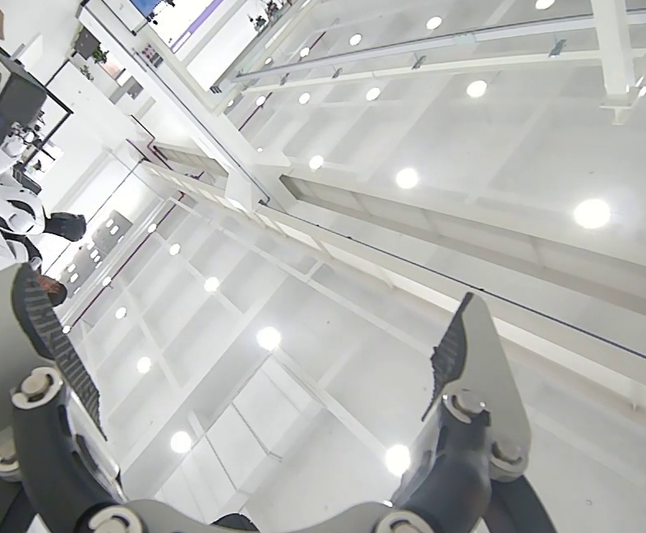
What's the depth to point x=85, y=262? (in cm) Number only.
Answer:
783
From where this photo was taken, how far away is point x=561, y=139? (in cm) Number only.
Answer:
419
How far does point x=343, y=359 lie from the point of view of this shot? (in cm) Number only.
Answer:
519
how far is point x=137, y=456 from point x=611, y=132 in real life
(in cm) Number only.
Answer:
678
